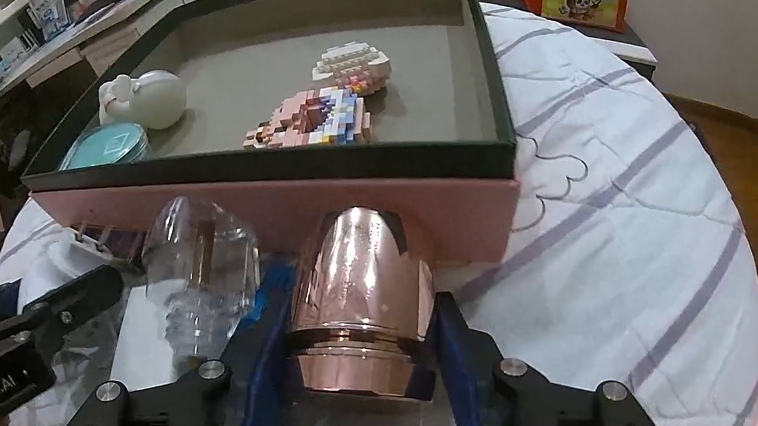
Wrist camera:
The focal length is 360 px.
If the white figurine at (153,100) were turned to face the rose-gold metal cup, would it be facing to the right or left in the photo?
Right
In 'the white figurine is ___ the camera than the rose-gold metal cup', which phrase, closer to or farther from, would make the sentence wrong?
Closer to
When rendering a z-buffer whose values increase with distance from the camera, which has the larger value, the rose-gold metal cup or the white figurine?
The white figurine
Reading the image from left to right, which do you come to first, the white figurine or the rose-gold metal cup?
The white figurine
